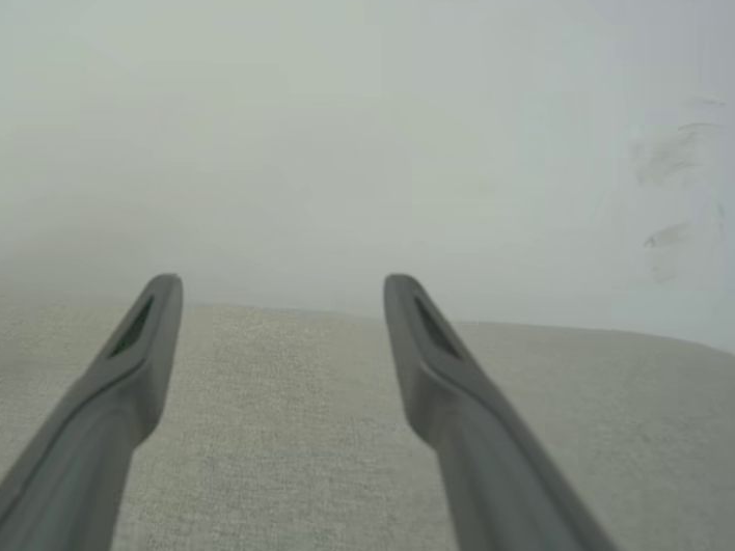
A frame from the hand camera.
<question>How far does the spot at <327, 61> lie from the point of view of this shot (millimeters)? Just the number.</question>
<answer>517</answer>
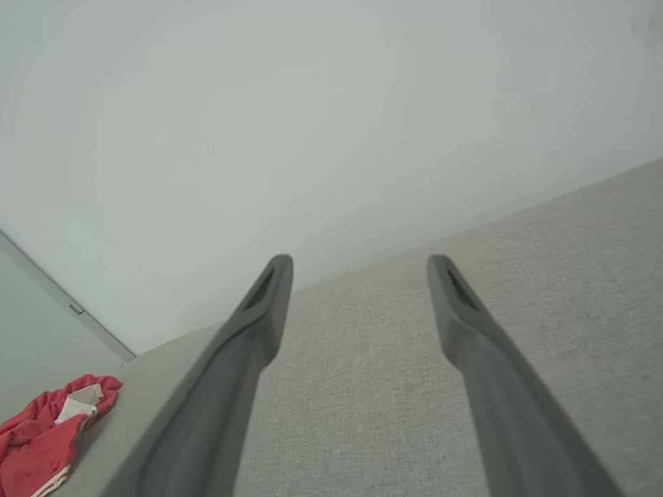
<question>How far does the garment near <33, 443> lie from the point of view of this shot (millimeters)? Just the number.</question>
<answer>463</answer>
